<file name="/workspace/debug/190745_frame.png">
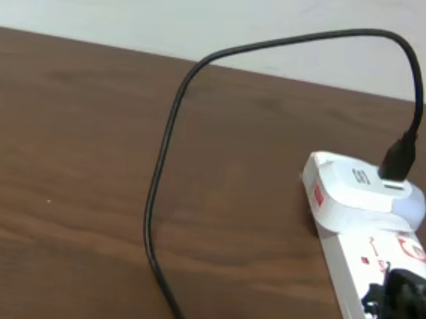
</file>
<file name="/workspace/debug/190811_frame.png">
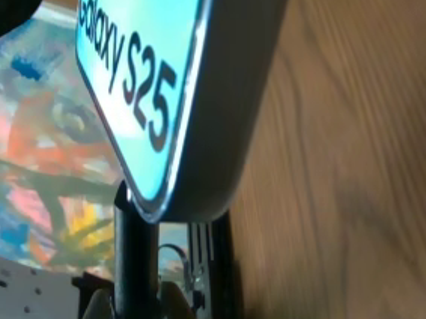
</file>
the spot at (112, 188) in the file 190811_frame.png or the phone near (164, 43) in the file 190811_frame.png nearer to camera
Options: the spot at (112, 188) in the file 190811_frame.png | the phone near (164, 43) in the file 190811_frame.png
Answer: the phone near (164, 43) in the file 190811_frame.png
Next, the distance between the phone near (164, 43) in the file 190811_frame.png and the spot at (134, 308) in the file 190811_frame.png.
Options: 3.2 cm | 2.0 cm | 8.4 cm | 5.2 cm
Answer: 5.2 cm
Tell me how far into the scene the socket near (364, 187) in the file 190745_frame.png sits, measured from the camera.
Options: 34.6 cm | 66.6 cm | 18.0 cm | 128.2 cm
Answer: 34.6 cm
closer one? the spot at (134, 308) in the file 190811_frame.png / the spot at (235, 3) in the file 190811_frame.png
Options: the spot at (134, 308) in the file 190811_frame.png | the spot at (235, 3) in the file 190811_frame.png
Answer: the spot at (235, 3) in the file 190811_frame.png
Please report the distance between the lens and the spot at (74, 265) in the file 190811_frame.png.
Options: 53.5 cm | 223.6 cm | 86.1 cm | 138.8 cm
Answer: 138.8 cm
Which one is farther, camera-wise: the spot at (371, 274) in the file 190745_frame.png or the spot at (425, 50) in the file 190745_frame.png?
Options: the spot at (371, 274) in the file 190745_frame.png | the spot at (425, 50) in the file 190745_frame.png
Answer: the spot at (425, 50) in the file 190745_frame.png
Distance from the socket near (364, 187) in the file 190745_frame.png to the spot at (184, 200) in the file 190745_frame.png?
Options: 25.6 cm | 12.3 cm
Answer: 12.3 cm
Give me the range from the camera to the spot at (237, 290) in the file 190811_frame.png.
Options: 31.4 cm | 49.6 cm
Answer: 49.6 cm
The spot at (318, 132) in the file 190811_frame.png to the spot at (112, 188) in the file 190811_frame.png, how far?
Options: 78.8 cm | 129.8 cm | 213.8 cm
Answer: 78.8 cm
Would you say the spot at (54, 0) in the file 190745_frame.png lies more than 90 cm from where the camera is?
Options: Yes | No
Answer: No
